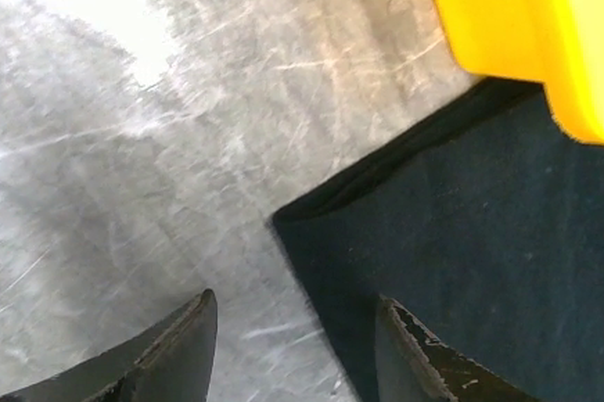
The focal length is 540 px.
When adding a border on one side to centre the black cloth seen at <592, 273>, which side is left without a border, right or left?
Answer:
left
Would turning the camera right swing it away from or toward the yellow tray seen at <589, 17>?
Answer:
toward
